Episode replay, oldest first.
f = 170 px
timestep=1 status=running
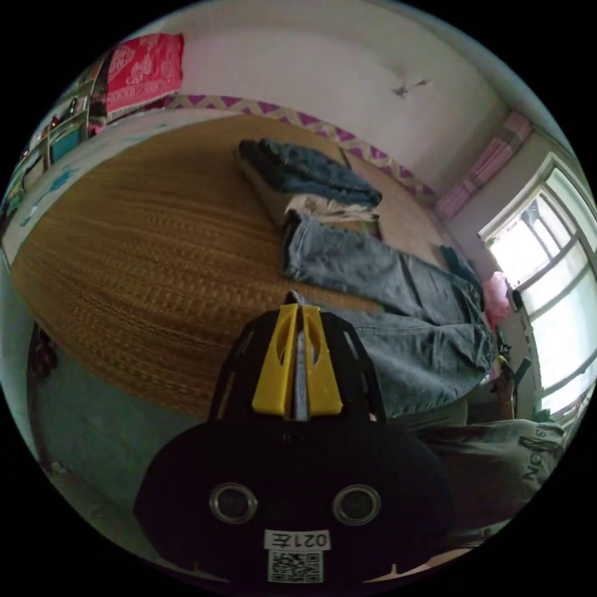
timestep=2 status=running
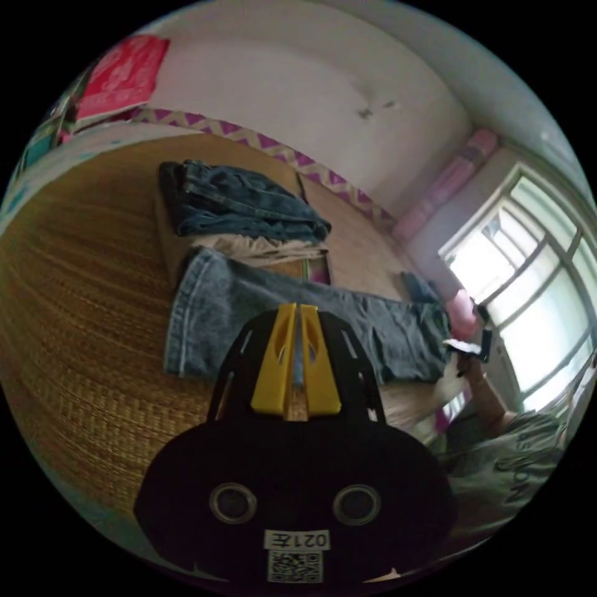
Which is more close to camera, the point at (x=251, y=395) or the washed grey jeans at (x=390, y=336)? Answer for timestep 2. The point at (x=251, y=395) is closer.
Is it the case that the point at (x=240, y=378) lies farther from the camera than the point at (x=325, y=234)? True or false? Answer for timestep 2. False.
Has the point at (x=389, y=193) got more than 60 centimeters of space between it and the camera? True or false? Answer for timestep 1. True.
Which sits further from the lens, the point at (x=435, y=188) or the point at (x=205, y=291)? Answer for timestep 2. Farther: the point at (x=435, y=188)
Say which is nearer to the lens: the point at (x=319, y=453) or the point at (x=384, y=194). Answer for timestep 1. Going with the point at (x=319, y=453).
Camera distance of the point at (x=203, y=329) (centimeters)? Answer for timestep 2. About 21.4 centimeters from the camera.
